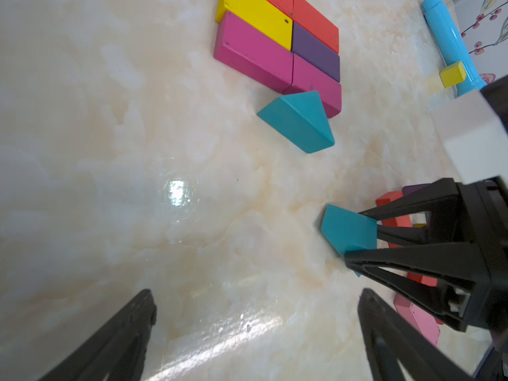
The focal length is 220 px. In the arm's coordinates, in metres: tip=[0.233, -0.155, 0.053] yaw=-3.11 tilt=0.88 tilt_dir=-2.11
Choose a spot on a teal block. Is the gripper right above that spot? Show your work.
Teal block: pixel (343, 229)
Going straight down, the gripper lands at: (216, 283)
Error right in the image ≈ 0.095 m
Error up in the image ≈ 0.030 m
Image right, in the arm's axes = (cos(yaw), sin(yaw)) = (cos(-3.11), sin(-3.11)) = (-1.000, -0.032)
Image up, in the arm's axes = (-sin(yaw), cos(yaw)) = (0.032, -1.000)
Move = error right × image right + error up × image up = 0.095 × (-1.000, -0.032) + 0.030 × (0.032, -1.000) = (-0.094, -0.033) m
Goal = tip + move = (0.233, -0.155) + (-0.094, -0.033) = (0.139, -0.188) m
Distance to move = √((-0.094)² + (-0.033)²) = 0.100 m
Lined up (within 0.02 m)? 0.100 ≥ 0.02, so no
